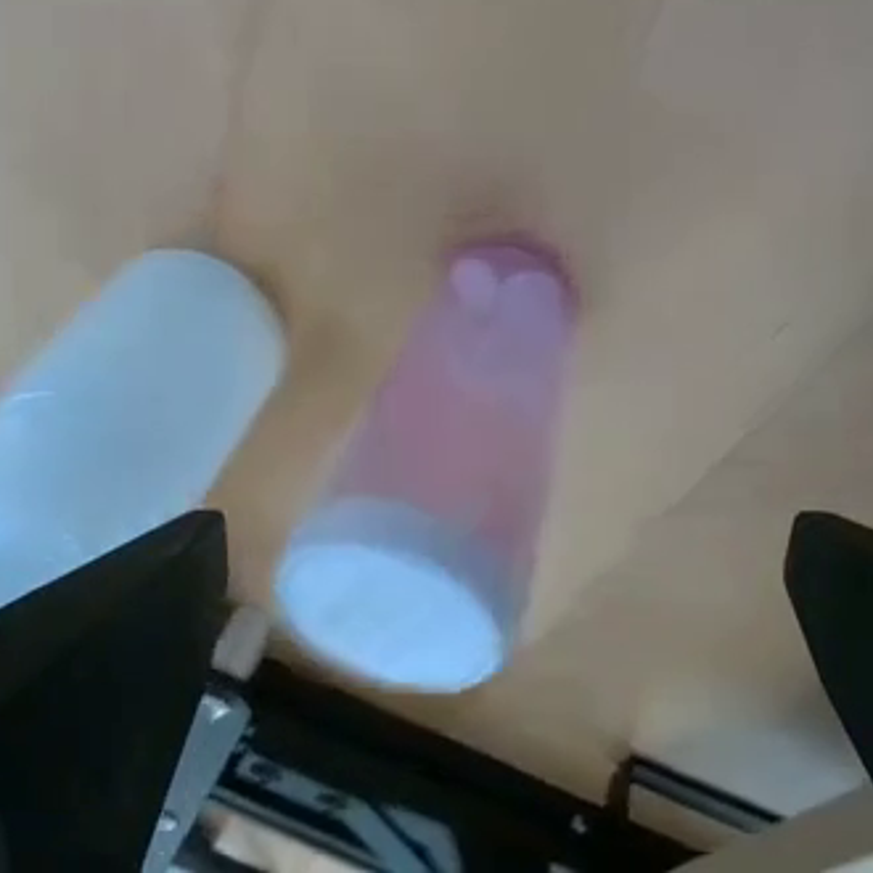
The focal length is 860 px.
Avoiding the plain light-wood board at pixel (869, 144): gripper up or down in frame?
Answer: down
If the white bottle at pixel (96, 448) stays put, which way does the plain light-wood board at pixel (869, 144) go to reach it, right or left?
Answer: left
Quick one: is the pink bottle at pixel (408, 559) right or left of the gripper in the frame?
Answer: left
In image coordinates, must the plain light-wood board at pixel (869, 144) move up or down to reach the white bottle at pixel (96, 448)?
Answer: down
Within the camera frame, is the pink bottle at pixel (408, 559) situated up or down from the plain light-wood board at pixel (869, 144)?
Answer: down
